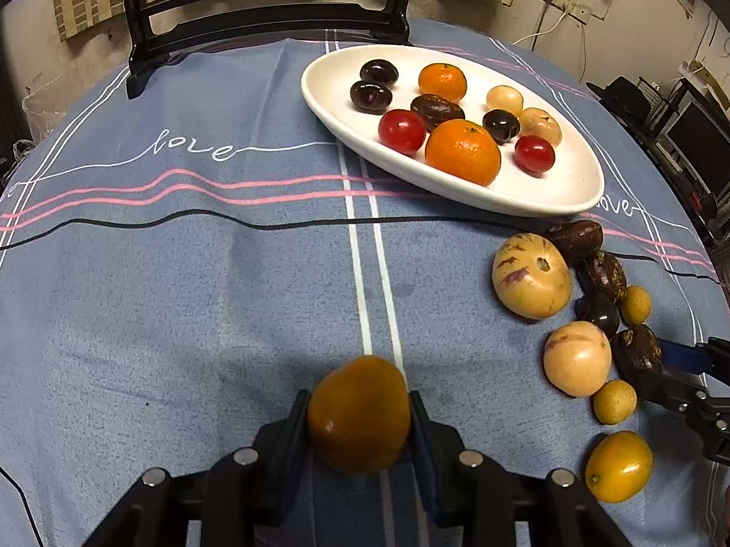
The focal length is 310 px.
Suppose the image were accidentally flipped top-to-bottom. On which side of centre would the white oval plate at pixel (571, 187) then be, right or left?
right
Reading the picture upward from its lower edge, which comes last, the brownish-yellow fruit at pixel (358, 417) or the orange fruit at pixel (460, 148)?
the orange fruit
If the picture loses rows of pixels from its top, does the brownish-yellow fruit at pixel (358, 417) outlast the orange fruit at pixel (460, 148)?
yes
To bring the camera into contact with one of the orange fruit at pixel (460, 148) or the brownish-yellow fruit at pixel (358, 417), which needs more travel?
the orange fruit
